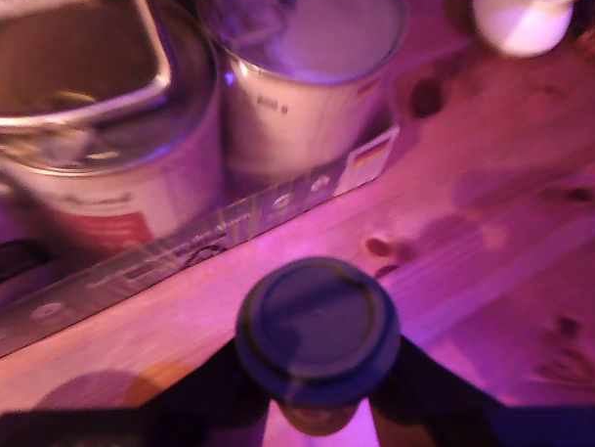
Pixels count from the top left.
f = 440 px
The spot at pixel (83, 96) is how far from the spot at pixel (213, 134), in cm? Around 5.3 centimeters.
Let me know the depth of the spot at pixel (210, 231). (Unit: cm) Around 23.9 centimeters.
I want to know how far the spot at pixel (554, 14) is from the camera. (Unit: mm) Around 346 millimeters.
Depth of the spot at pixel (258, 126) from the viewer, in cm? Around 21.2 centimeters.
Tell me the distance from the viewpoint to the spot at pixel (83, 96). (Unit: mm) Around 157 millimeters.
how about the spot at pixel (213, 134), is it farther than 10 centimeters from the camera Yes.
